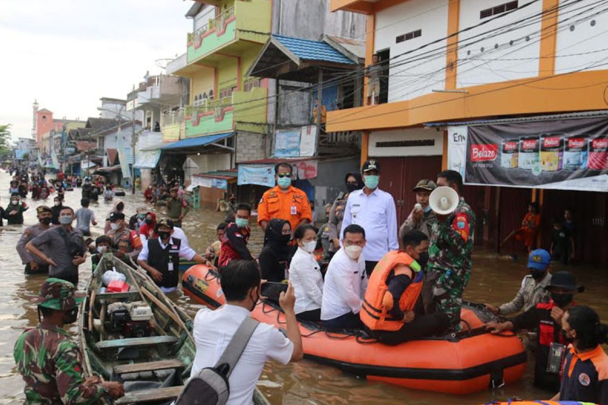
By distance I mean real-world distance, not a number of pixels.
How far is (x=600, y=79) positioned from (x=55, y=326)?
34.7ft

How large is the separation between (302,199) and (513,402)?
5.51 m

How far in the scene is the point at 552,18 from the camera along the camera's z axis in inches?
493

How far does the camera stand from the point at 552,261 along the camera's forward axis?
13.6 m

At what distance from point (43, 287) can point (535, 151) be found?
10.7 meters

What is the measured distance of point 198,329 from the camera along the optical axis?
308 centimetres

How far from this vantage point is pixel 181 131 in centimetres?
3353

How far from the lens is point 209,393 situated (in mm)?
2779

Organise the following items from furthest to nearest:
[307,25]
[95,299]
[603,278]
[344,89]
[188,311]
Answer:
[307,25] > [344,89] > [603,278] > [188,311] > [95,299]

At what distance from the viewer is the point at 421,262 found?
6.10 meters

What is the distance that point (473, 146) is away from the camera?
43.3ft

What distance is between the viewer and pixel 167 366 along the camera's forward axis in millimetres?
5324

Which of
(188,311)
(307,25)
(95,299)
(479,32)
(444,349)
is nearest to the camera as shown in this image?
(444,349)

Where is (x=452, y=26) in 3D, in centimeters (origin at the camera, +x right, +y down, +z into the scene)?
(414, -493, 1537)

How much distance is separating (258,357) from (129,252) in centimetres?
824

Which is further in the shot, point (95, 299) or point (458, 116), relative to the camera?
point (458, 116)

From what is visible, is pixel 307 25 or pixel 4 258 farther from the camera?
pixel 307 25

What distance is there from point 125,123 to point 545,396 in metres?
61.5

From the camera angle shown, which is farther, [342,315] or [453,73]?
[453,73]

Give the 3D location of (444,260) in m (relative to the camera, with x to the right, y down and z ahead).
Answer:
(1.51, 0.63, 5.90)

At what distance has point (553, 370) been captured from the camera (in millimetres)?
5411

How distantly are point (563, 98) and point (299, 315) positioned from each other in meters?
7.65

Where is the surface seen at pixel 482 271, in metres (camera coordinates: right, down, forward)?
(4.25, 1.65, 13.12)
